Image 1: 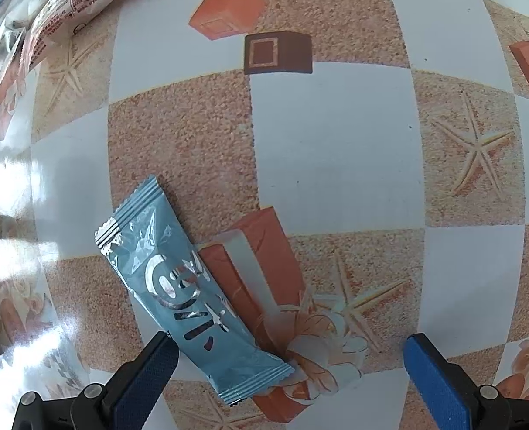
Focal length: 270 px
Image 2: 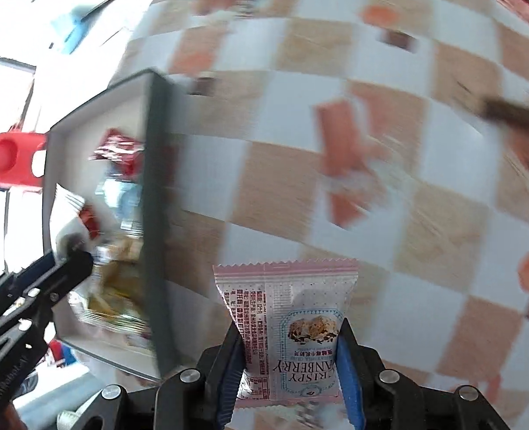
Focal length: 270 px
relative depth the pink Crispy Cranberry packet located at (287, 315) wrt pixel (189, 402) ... 3.4 cm
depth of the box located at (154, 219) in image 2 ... 26.4 cm
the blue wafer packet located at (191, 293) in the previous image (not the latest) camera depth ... 9.6 cm
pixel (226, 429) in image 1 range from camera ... 11.4 cm
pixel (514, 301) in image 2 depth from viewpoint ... 14.4 cm
